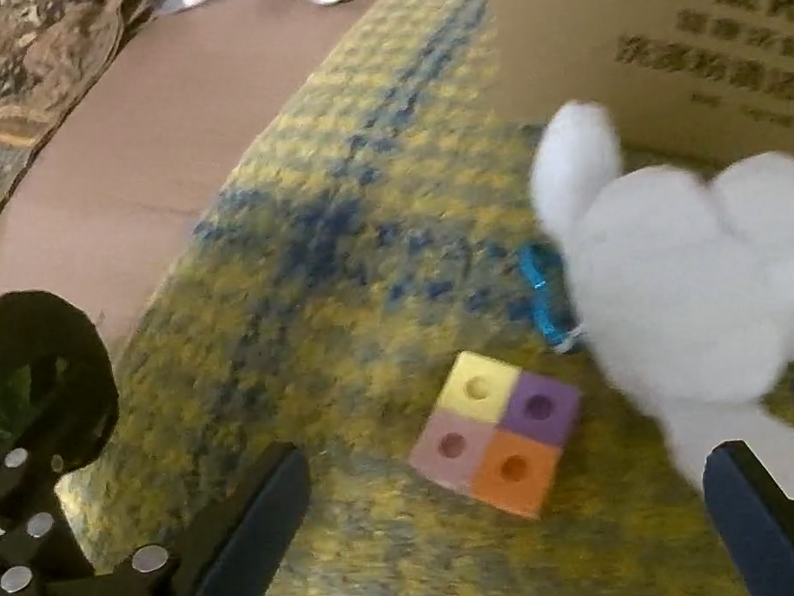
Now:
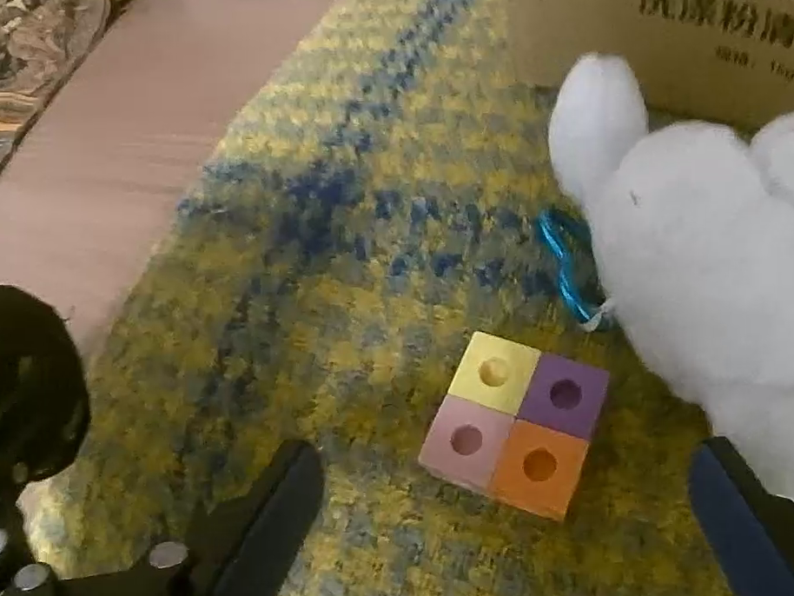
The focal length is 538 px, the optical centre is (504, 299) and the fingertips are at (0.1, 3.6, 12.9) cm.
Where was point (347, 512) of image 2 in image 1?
[345, 508]
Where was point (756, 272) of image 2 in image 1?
[710, 302]
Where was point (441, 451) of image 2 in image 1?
[430, 455]
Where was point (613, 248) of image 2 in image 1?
[585, 280]
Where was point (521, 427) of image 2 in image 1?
[500, 435]
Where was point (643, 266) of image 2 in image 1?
[610, 296]
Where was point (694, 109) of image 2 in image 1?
[671, 148]
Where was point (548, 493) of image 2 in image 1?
[523, 495]
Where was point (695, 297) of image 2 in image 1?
[655, 324]
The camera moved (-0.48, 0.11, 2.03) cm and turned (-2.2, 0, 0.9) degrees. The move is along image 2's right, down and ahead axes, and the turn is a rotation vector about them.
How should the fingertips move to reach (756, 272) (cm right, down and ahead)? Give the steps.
Same point in image 1: (710, 302)
Lens distortion: too large to triangulate
Estimated depth ≈ 11.5 cm
Right of the camera ≈ 5.8 cm
Down from the camera ≈ -0.6 cm
From the fingertips = (right, down, depth) − fingertips = (5.8, -0.6, 11.5) − (0.1, 3.6, 12.9) = (5.7, -4.2, -1.4) cm
Between the fingers? no
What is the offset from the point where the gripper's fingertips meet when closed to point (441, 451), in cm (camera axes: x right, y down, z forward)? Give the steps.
Same point in image 1: (430, 455)
Lens distortion: too large to triangulate
Estimated depth ≈ 13.1 cm
Right of the camera = (x − centre x) × depth / focal length = (441 − 504) × 13.1 / 538 = -1.5 cm
Down from the camera = (y − centre y) × depth / focal length = (451 − 299) × 13.1 / 538 = 3.7 cm
From the fingertips = (right, down, depth) − fingertips = (-1.5, 3.7, 13.1) − (0.1, 3.6, 12.9) = (-1.6, 0.1, 0.2) cm
Between the fingers? yes
